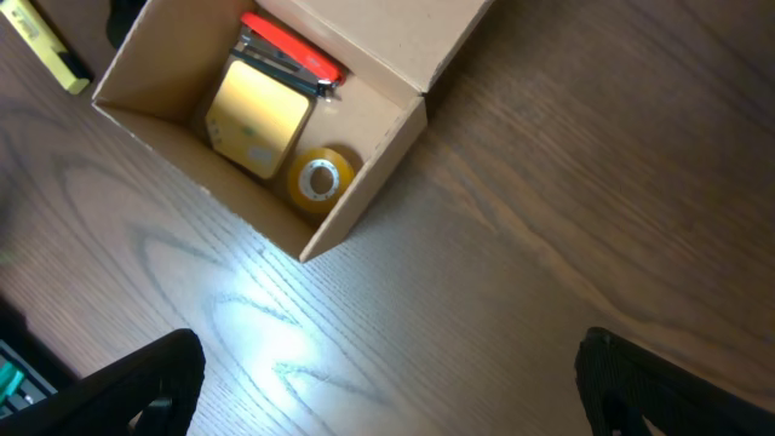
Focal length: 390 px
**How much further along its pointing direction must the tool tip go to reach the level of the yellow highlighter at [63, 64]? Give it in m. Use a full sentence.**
Along the tool axis, the yellow highlighter at [63, 64] sits beyond the tool tip by 0.317 metres.

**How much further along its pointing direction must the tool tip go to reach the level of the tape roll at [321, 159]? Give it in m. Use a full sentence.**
Along the tool axis, the tape roll at [321, 159] sits beyond the tool tip by 0.253 metres.

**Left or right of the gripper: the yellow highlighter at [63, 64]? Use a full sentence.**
With respect to the fingers, the yellow highlighter at [63, 64] is located on the left.

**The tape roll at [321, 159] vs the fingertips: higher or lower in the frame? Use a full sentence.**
The tape roll at [321, 159] is higher in the frame.

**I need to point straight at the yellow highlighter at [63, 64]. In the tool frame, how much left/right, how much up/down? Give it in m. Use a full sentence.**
It's 0.303 metres left and 0.049 metres up in the gripper's frame.

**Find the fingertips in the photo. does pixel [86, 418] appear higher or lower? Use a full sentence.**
In the photo, pixel [86, 418] appears lower than the fingertips.

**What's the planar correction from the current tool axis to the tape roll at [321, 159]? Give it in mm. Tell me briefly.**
Move 55 millimetres left and 24 millimetres down.

